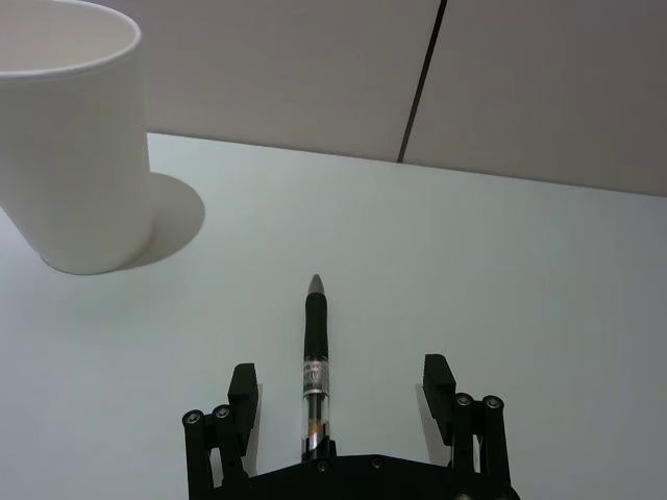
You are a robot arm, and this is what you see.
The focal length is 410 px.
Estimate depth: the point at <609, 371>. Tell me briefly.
23.0cm.

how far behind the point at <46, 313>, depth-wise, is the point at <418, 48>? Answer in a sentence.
The point at <418, 48> is 6.2cm farther back.

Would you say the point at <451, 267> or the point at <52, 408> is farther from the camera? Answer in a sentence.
The point at <451, 267> is farther.

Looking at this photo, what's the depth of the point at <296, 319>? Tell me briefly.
22.7cm, roughly.

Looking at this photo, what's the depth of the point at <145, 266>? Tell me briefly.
Approximately 23.7cm.

